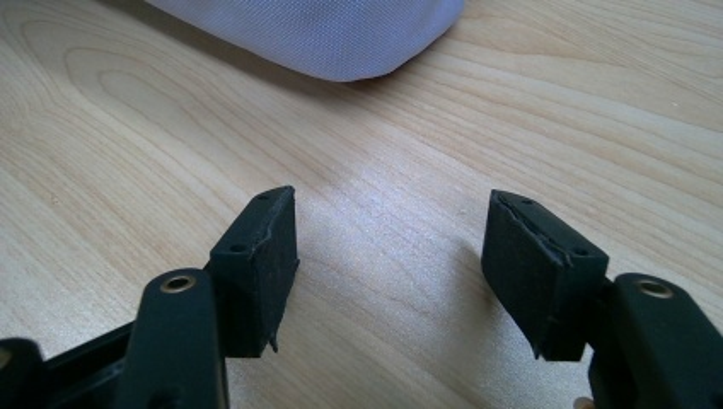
Question: Please verify whether the lens is less than 5.3 centimeters from the point at 369,43.
Answer: no

Question: the point at 253,287 vs the point at 362,392, which is further away
Answer in a sentence.
Answer: Of the point at 253,287 and the point at 362,392, the one farther from the camera is the point at 362,392.

Question: The point at 220,246 from the point at 369,43, distance (centimeters)? Round it. Answer in a sentence.
Answer: The distance from the point at 220,246 to the point at 369,43 is 8 centimeters.

